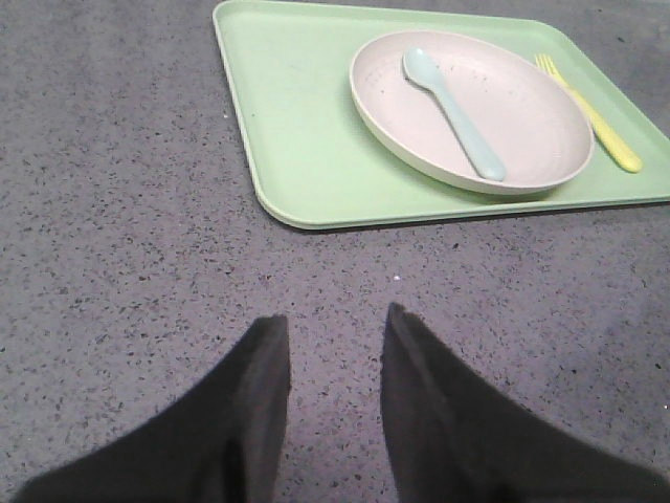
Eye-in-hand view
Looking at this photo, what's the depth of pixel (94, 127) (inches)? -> Looks like 13.4 inches.
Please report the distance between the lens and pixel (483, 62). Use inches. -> Depth: 18.6 inches.
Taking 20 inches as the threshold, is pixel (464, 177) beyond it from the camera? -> no
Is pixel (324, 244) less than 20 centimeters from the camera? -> no
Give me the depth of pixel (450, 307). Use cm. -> Close to 30.5 centimeters.
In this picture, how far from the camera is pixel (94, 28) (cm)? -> About 41.2 centimeters.
